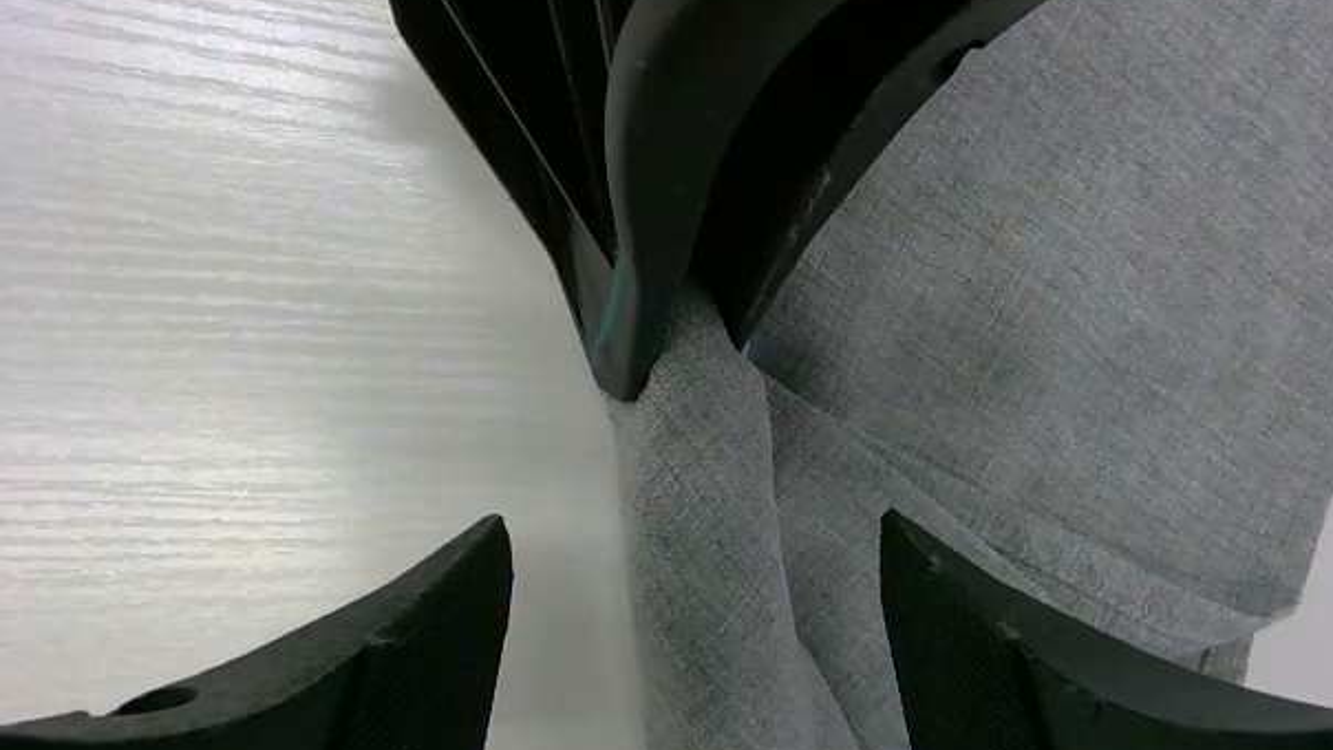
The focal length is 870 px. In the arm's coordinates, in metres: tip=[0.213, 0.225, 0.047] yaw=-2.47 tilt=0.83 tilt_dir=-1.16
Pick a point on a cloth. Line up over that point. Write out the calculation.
Cloth: at (1091, 329)
Spot straight below the gripper: (678, 540)
Gap right in the image ≈ 0.112 m
Gap up in the image ≈ 0.040 m
Image right, in the arm's axes = (cos(yaw), sin(yaw)) = (cos(-2.47), sin(-2.47)) = (-0.783, -0.622)
Image up, in the arm's axes = (-sin(yaw), cos(yaw)) = (0.622, -0.783)
Move = gap right · image right + gap up · image up = 0.112 · (-0.783, -0.622) + 0.040 · (0.622, -0.783) = (-0.063, -0.101) m
Target = tip + move = (0.213, 0.225) + (-0.063, -0.101) = (0.150, 0.124) m
Length of the move = √((-0.063)² + (-0.101)²) = 0.119 m
Lined up to begin with (within 0.02 m)? 0.119 ≥ 0.02, so no
